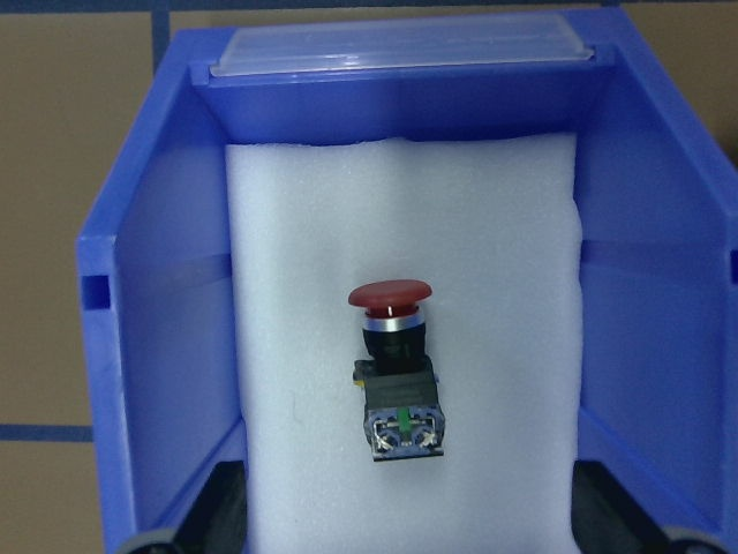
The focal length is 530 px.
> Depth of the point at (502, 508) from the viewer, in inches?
I'd estimate 10.8 inches.
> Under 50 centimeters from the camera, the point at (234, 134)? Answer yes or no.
yes
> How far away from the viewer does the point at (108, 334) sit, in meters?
The point at (108, 334) sits about 0.162 meters away.
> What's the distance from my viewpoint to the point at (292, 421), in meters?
That's 0.273 meters.
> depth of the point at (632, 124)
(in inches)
Roughly 8.0 inches.
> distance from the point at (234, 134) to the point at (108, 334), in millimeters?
Just about 129 millimeters.
